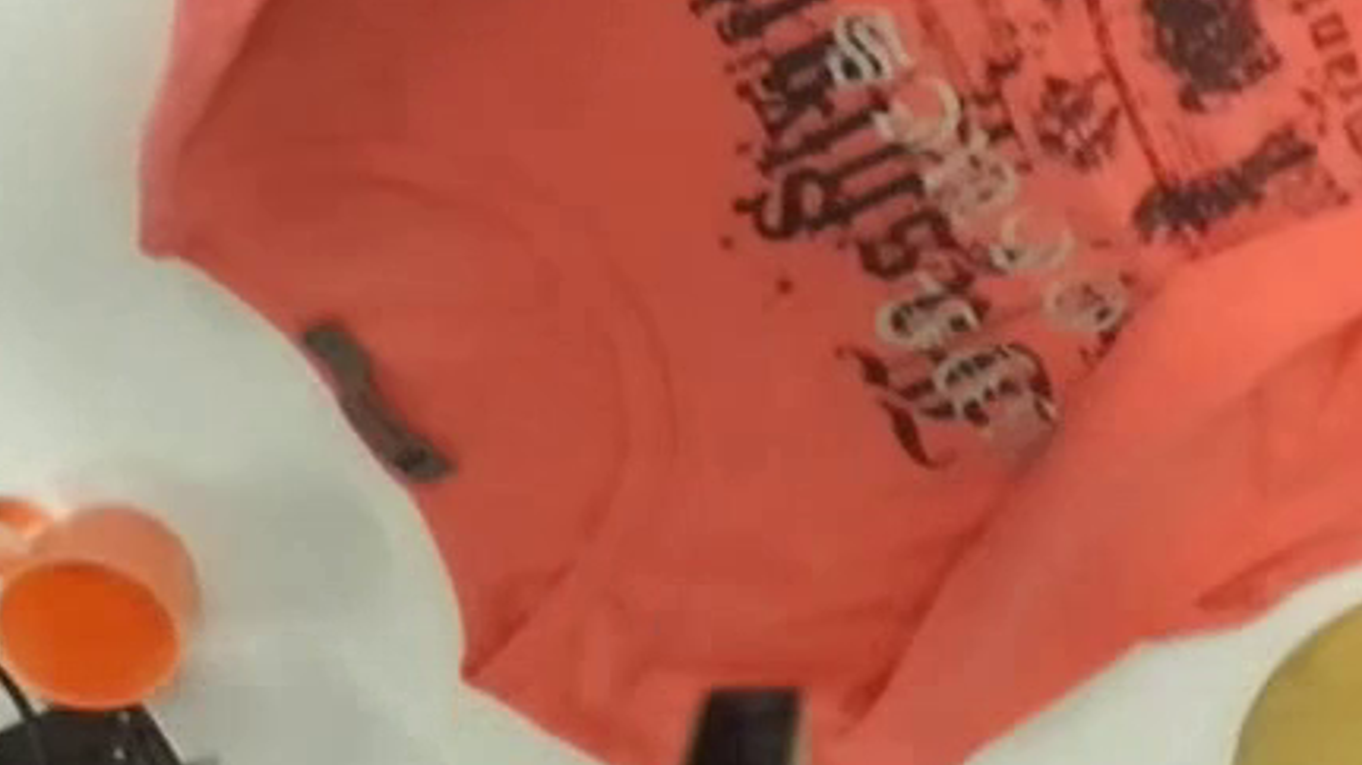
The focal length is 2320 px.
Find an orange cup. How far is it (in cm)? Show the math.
Location: (99, 595)
Endpoints: (72, 705), (85, 507)
Apparent size = √((85 − 72)² + (705 − 507)²) = 198 px
Real size ≈ 6.4 cm
Depth = focal length × real size / apparent size = 2320 × 6.4 / 198 = 75.0 cm
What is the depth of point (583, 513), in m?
0.746
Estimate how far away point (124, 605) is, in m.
0.731
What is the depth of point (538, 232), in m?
0.698
